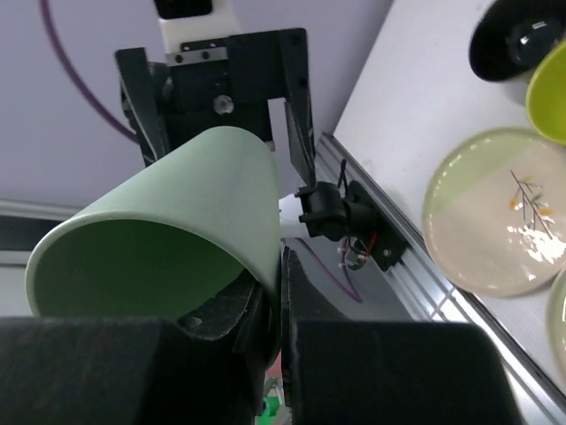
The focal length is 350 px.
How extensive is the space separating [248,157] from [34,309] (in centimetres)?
10.2

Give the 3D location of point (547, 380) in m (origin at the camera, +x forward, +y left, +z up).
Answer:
(0.363, -0.272, -0.178)

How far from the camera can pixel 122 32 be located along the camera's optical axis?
23.14 inches

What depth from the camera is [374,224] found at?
0.614m

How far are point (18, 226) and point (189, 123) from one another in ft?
2.286

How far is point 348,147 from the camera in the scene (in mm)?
751

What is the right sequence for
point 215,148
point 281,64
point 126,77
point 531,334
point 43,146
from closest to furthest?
point 215,148 → point 126,77 → point 281,64 → point 531,334 → point 43,146

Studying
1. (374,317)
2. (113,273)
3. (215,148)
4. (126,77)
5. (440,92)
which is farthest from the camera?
(374,317)

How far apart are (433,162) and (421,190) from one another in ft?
0.156

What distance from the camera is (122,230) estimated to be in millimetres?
140

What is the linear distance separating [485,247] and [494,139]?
0.139 meters

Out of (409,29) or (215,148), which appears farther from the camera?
(409,29)

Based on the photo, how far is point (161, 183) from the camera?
11.2 centimetres

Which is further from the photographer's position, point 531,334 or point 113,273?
point 531,334

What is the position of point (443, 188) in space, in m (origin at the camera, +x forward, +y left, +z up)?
(0.506, -0.224, 0.033)

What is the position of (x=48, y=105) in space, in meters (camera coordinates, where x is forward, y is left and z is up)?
(0.621, 0.437, 0.190)

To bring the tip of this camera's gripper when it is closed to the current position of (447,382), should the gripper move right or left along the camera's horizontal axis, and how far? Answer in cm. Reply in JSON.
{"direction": "right", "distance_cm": 1.9}

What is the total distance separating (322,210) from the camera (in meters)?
0.546

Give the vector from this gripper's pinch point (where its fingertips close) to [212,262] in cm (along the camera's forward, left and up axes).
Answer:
(2.2, 3.3, -0.7)

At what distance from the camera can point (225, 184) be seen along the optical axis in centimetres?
12.6

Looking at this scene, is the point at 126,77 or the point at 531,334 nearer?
the point at 126,77

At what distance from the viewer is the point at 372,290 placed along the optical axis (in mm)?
618

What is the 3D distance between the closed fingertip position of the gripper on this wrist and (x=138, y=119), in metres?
0.149

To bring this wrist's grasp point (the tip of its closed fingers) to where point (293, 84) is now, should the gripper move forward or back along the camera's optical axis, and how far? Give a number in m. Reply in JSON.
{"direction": "forward", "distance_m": 0.100}

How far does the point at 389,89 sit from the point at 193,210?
63.6 cm

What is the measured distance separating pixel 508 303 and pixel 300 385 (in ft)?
1.525

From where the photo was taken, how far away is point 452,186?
494 millimetres
